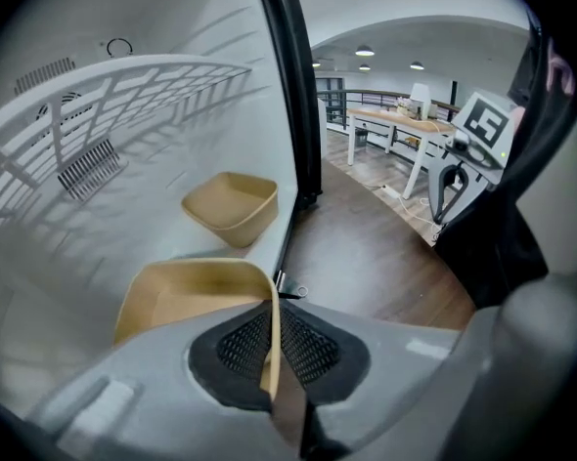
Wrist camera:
> Give me the range from the camera to point (186,244).
Approximately 216 mm.
> Give me the range from the camera to point (337,277).
Approximately 215 mm.
> Give me the range from the camera to point (282,232).
Approximately 215 mm.
> Give me the range from the camera to point (258,293).
Approximately 135 mm.
